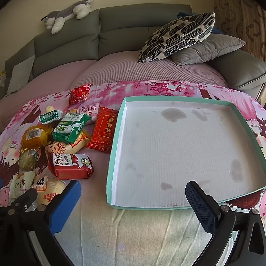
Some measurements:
| distance the empty teal tray seen at (116, 143) to point (221, 175) | 0.189 m |
| lens-to-point (197, 108) distance | 0.284 m |
| the empty teal tray seen at (116, 143) camera depth | 0.206 m |
| point (178, 190) camera range | 0.163 m |
| depth offset point (83, 84) relative to point (230, 125) | 0.245 m |
| depth of point (221, 175) | 0.167 m |
| point (235, 141) range from camera | 0.206 m |
| distance from camera to point (162, 104) | 0.290 m |
